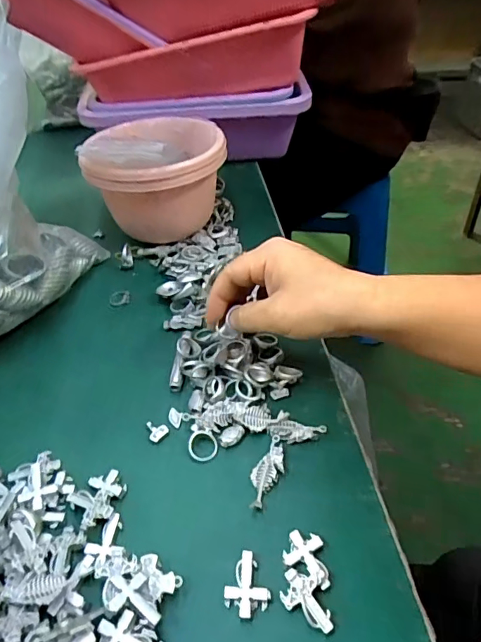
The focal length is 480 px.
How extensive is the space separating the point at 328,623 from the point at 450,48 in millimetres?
2745

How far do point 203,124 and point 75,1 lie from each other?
0.616ft

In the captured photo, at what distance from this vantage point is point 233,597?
0.276 m

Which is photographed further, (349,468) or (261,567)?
(349,468)

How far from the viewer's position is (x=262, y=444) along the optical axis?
0.350 metres

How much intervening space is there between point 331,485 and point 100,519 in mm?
154

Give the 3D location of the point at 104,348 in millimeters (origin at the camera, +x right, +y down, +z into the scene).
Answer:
(-121, 25, 430)

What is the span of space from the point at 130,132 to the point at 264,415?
37.8 cm

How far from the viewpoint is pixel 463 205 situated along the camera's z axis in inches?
74.90

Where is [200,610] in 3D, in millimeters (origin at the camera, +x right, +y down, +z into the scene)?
(-23, 166, 277)

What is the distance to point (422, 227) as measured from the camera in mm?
1771

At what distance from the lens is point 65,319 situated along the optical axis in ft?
1.531

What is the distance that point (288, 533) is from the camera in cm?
30.4

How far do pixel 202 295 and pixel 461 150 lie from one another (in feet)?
6.760

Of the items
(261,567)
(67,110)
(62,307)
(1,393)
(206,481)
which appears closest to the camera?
(261,567)

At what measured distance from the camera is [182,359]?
0.402 m

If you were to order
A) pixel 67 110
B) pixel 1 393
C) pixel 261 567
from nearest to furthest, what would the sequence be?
pixel 261 567, pixel 1 393, pixel 67 110

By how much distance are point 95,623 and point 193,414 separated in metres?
0.146

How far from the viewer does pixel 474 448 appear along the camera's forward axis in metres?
1.142

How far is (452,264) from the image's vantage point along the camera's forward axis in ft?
5.678

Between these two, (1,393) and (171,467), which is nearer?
(171,467)

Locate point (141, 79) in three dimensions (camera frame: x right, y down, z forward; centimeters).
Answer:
(-12.0, -29.3, 58.6)

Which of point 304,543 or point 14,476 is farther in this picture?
point 14,476
